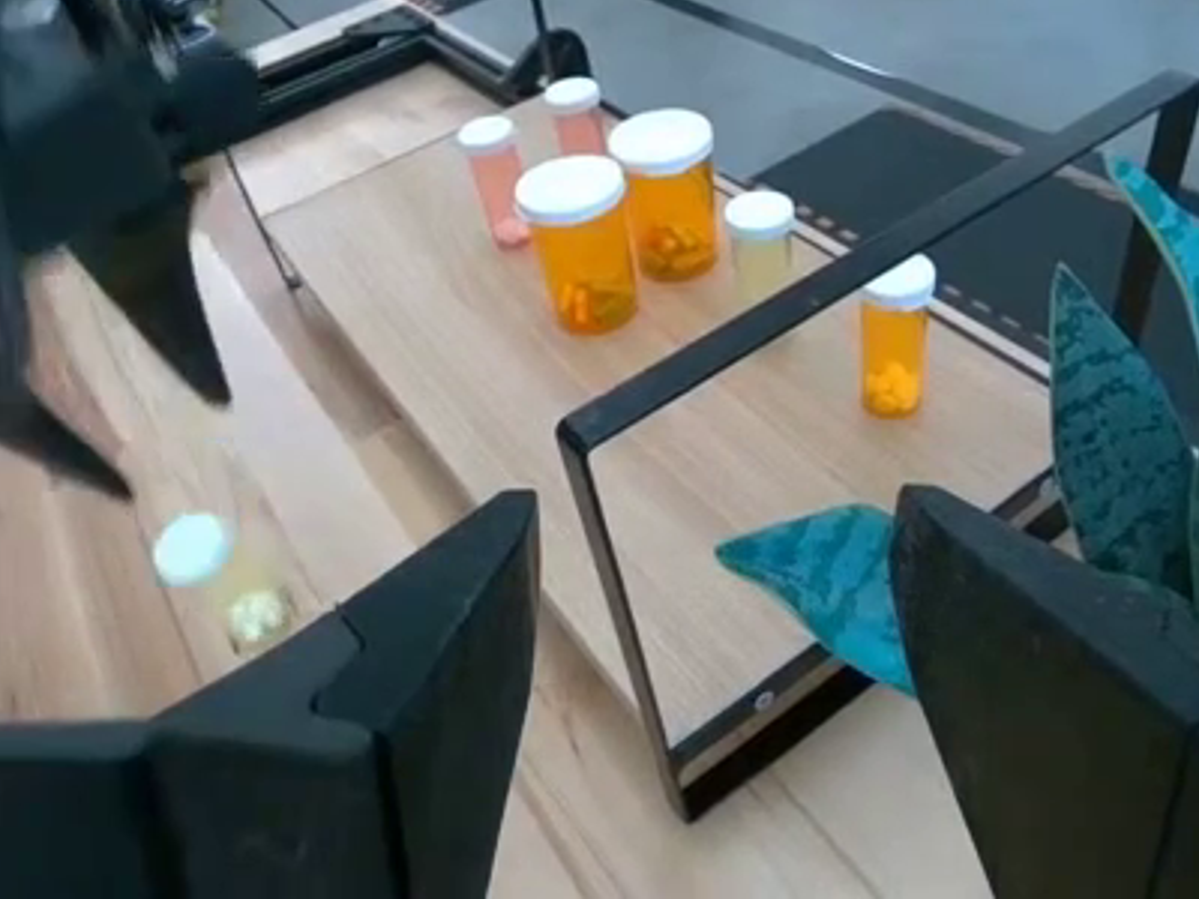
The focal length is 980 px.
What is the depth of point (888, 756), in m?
0.318
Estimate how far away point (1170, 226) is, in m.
0.146
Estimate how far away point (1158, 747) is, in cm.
6.0
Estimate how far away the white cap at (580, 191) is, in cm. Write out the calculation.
Physical span ≈ 4.4 cm
Edge pixels: (517, 191), (621, 191)
Span in pixels = 621 - 517 = 104 px
Distance from the camera = focal length × physical span / span in pixels = 980 × 4.4 / 104 = 41.5 cm
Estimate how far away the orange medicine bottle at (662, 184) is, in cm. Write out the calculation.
Physical span ≈ 7.5 cm
Edge pixels: (660, 112), (666, 280)
Span in pixels = √((666 - 660)² + (280 - 112)²) = 168 px
Distance from the camera = focal length × physical span / span in pixels = 980 × 7.5 / 168 = 43.8 cm
